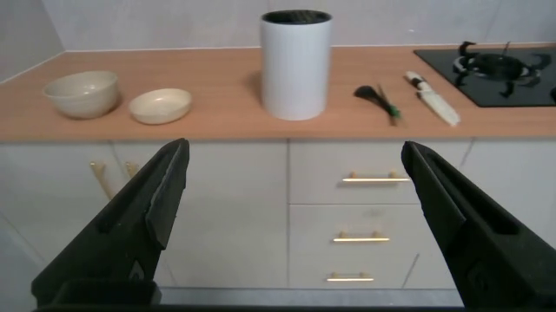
> Is the spot at pixel (238, 281) nearer the camera than the spot at pixel (241, 178), or is it the reverse?
the spot at pixel (241, 178)
> Is the spot at pixel (460, 151) nearer to the point the photo was taken from than the spot at pixel (254, 79)? Write 1 for yes and 0 for no.
1
> Which of the spot at pixel (437, 20) and the spot at pixel (384, 107) is the camera farther from?
the spot at pixel (437, 20)
